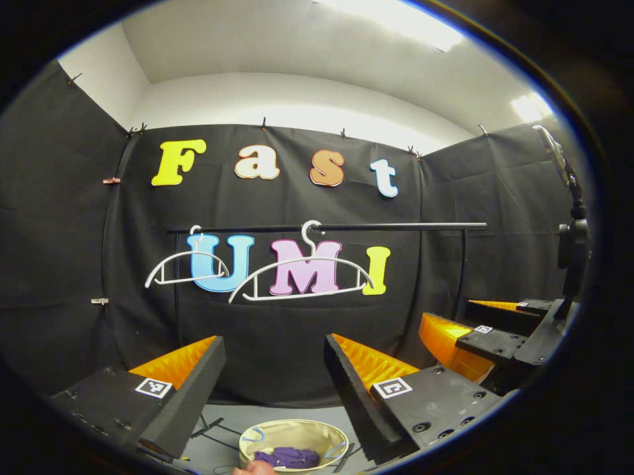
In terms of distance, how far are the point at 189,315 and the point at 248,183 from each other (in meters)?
0.825

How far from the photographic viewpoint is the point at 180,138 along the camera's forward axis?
2.978ft

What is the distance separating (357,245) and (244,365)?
3.086 ft

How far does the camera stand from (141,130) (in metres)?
0.822

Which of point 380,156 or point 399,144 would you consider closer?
point 380,156

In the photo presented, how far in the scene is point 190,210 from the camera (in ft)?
2.946

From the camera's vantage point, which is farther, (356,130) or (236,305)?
(356,130)

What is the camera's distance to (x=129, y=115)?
3.425 feet

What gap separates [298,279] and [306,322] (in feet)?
0.849

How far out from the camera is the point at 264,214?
1.004 metres

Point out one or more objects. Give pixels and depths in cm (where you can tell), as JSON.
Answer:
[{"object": "round cream laundry hamper", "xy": [294, 441]}, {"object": "dark rail", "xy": [328, 227], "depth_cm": 47.9}, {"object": "lamp", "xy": [531, 107]}]

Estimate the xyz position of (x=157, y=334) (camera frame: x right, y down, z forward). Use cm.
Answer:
(-82.5, 60.7, 77.6)

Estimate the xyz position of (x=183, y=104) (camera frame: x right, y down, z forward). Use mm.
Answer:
(-1092, -1380, 1230)

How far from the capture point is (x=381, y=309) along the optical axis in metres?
1.105

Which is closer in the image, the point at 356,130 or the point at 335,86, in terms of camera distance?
the point at 356,130

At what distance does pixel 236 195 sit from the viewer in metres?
0.974

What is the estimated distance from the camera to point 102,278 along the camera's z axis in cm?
64.3

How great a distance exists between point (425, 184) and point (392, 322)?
3.237ft
